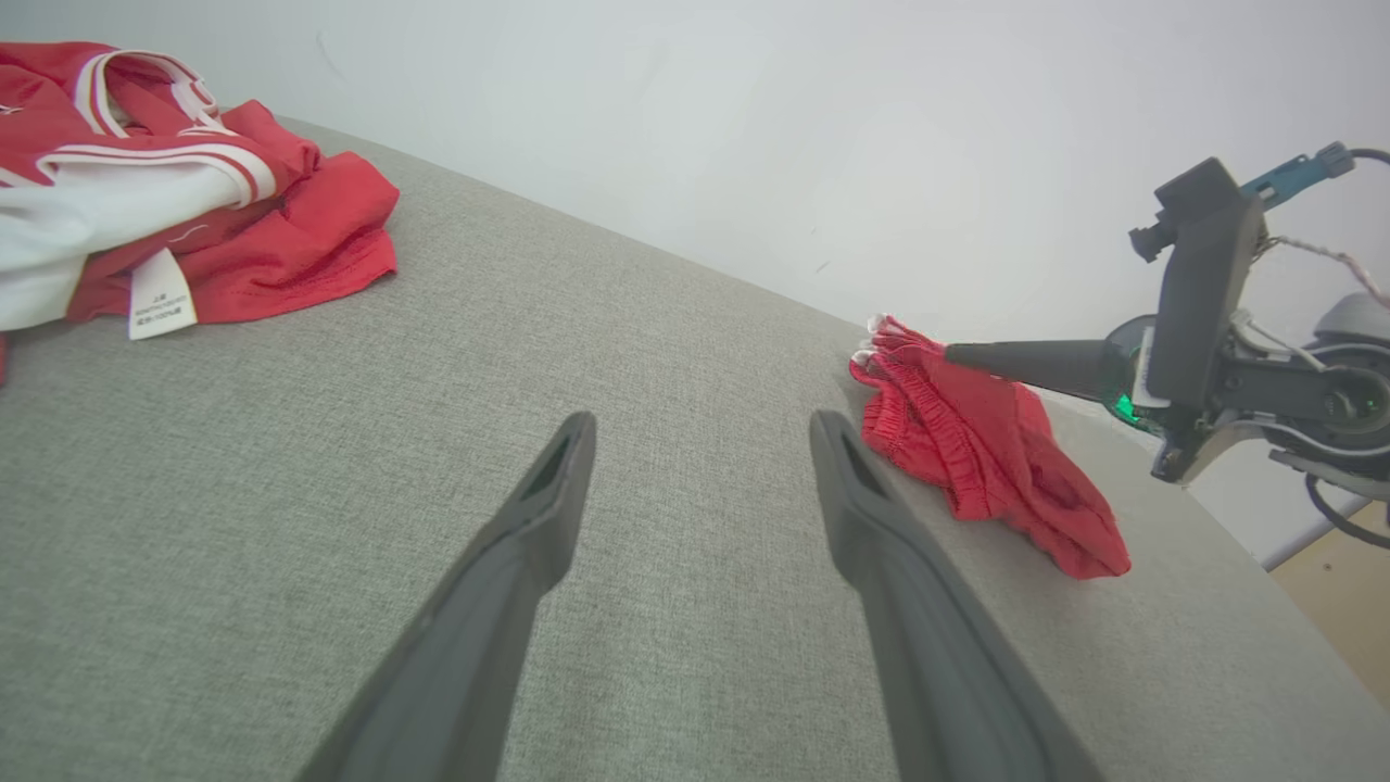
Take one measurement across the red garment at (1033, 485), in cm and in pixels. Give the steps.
Real size ≈ 19.2 cm
Edge pixels: (870, 355), (1130, 563)
Size in pixels = √((1130 - 870)² + (563 - 355)²) = 333 px
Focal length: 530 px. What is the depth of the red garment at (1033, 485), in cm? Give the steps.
Depth = focal length · real size / size in pixels = 530 · 19.2 / 333 = 30.6 cm
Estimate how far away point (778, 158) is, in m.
0.590
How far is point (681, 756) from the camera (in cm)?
17.6
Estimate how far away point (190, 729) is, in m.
0.136
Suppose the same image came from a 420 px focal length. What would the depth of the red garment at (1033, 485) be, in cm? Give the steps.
Depth = focal length · real size / size in pixels = 420 · 19.2 / 333 = 24.2 cm
